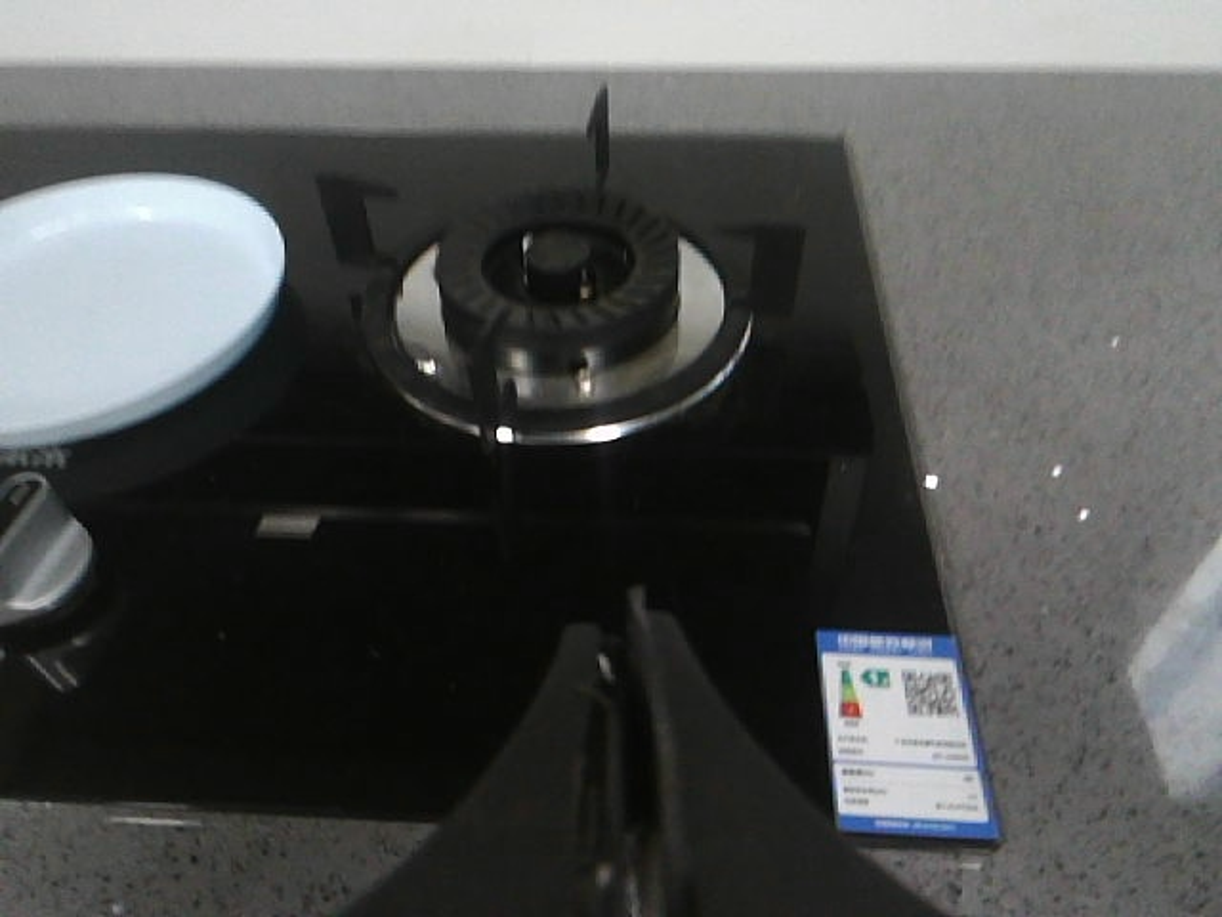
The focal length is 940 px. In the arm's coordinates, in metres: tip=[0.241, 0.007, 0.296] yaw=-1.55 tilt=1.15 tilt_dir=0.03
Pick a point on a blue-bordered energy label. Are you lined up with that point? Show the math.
Blue-bordered energy label: at (902, 759)
Going straight down, the gripper lands: below the picture
Offset right in the picture ≈ 0.079 m
Offset up in the picture ≈ 0.074 m
Picture right, in the arm's axes = (cos(yaw), sin(yaw)) = (cos(-1.55), sin(-1.55)) = (0.021, -1.000)
Picture up, in the arm's axes = (-sin(yaw), cos(yaw)) = (1.000, 0.021)
Move = offset right * picture right + offset up * picture up = 0.079 * (0.021, -1.000) + 0.074 * (1.000, 0.021) = (0.076, -0.077) m
New position = tip + move = (0.241, 0.007) + (0.076, -0.077) = (0.317, -0.070) m
Length of the move = sqrt(0.076^2 + (-0.077)^2) = 0.108 m
Lined up (within 0.02 m)? 0.108 >= 0.02, so no
